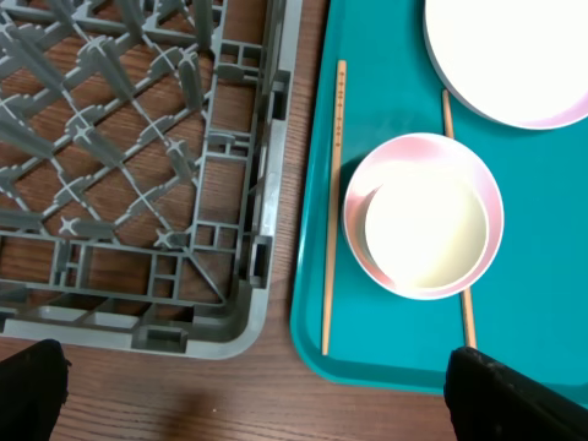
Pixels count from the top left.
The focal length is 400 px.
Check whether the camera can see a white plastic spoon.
No.
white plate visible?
Yes.
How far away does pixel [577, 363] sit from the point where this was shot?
That's 36.5cm.
